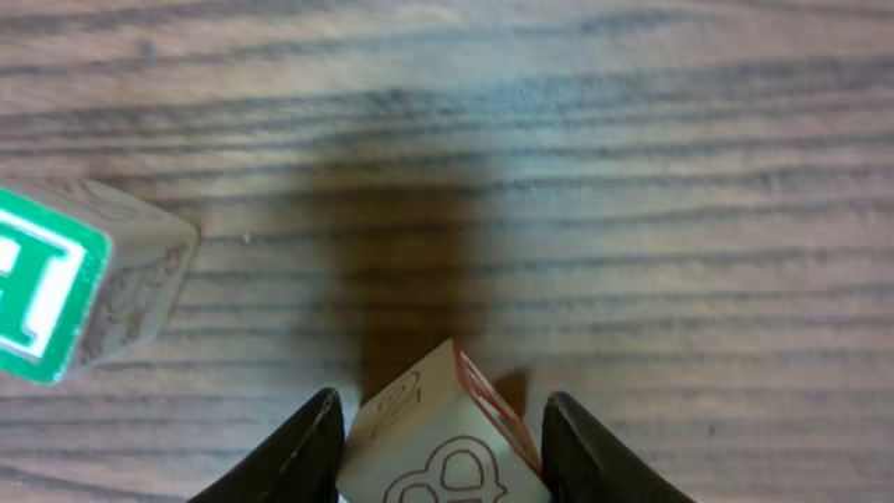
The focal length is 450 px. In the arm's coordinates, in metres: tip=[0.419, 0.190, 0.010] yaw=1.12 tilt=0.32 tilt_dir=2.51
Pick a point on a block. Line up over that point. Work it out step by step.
Block: at (98, 252)
Where the gripper would land: (441, 416)
Gap right in the picture ≈ -0.059 m
Gap up in the picture ≈ 0.036 m
Picture right, in the arm's axes = (cos(yaw), sin(yaw)) = (cos(1.12), sin(1.12)) = (0.436, 0.900)
Picture up, in the arm's axes = (-sin(yaw), cos(yaw)) = (-0.900, 0.436)
Move = gap right × picture right + gap up × picture up = -0.059 × (0.436, 0.900) + 0.036 × (-0.900, 0.436) = (-0.058, -0.037) m
Target = tip + move = (0.419, 0.190) + (-0.058, -0.037) = (0.361, 0.153) m
Distance to move = √((-0.058)² + (-0.037)²) = 0.069 m
Lined up before the move (within 0.02 m)? 0.069 ≥ 0.02, so no
